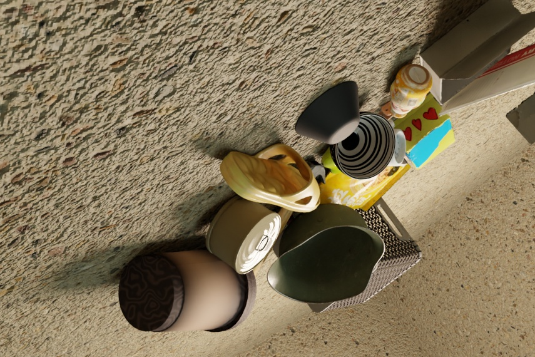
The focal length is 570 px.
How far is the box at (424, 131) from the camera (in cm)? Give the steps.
Edge pixels: (406, 152), (450, 118)
Actual size ~ 12.6 cm
Size in the image = sqrt((450 - 406)**2 + (152 - 118)**2) = 56 px
Depth = focal length * actual size / size in the image = 570 * 12.6 / 56 = 128.2 cm
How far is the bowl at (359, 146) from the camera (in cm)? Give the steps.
Edge pixels: (390, 123), (342, 173)
Actual size ~ 12.4 cm
Size in the image = sqrt((390 - 342)**2 + (173 - 123)**2) = 69 px
Depth = focal length * actual size / size in the image = 570 * 12.4 / 69 = 102.4 cm
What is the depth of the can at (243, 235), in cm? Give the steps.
Edge pixels: (261, 204), (223, 261)
Actual size ~ 12.4 cm
Size in the image = sqrt((261 - 223)**2 + (261 - 204)**2) = 69 px
Depth = focal length * actual size / size in the image = 570 * 12.4 / 69 = 102.4 cm
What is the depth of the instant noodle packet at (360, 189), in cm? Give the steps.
Edge pixels: (320, 185), (398, 180)
Actual size ~ 17.6 cm
Size in the image = sqrt((398 - 320)**2 + (185 - 180)**2) = 78 px
Depth = focal length * actual size / size in the image = 570 * 17.6 / 78 = 128.6 cm
